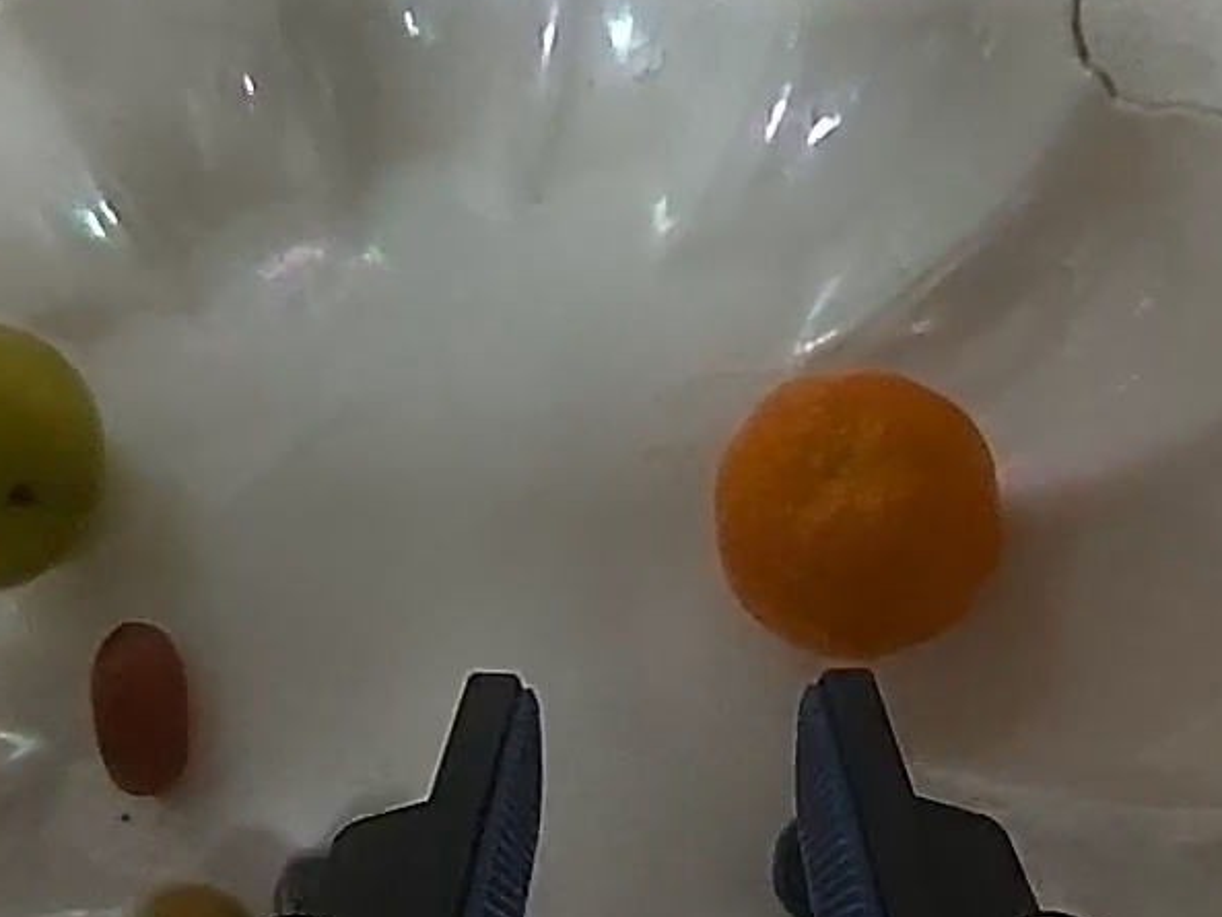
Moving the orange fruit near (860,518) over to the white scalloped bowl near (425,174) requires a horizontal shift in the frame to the left.
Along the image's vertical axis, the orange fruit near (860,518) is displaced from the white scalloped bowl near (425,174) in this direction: down.
